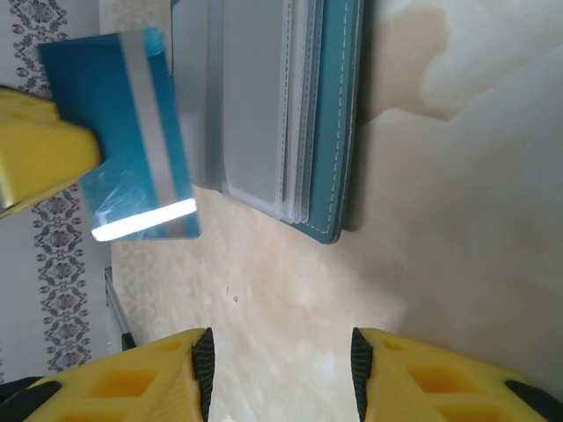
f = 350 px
The blue credit card, compared to the card holder at 330,115, appears on the left side in the image.
toward the card holder at 330,115, the camera-relative depth direction for the blue credit card: closer
